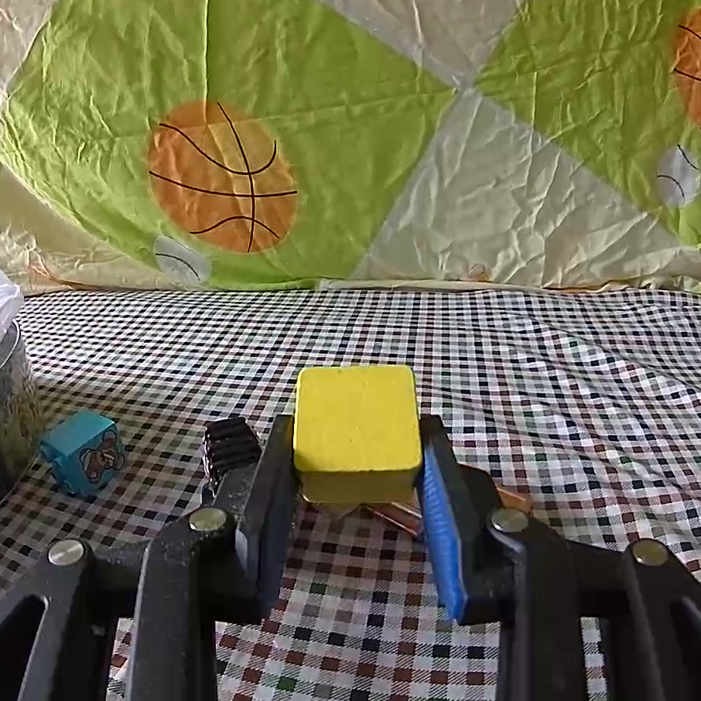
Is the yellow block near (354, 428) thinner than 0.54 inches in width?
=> no
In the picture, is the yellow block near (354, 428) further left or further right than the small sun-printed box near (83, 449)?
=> right
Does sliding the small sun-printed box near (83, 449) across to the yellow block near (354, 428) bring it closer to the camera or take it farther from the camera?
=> closer
